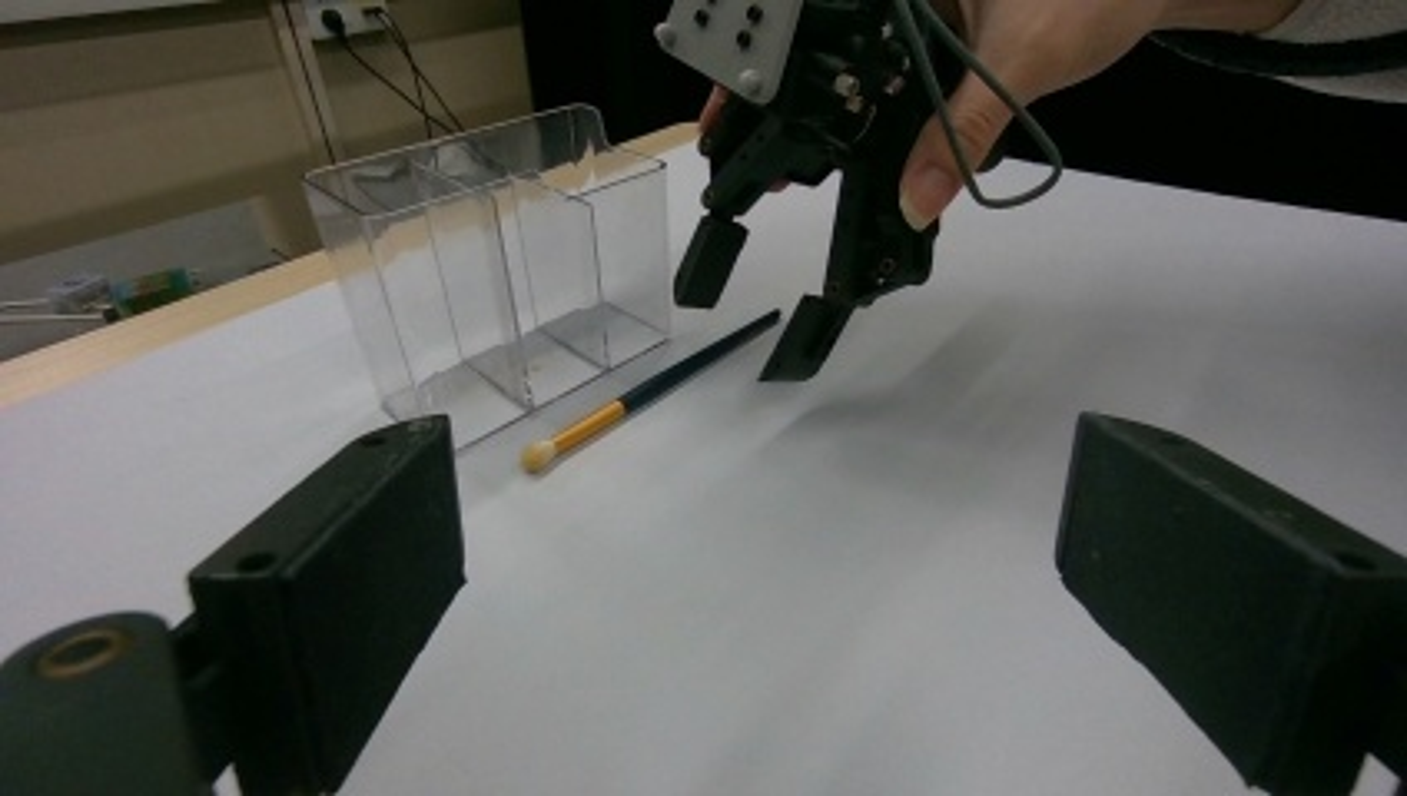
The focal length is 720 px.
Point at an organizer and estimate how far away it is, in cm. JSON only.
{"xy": [496, 223], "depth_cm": 25.1}
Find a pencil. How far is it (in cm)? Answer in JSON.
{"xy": [671, 376], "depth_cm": 32.0}
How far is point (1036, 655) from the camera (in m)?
0.212
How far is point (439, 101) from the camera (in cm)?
162.8
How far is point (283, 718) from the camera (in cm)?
6.3
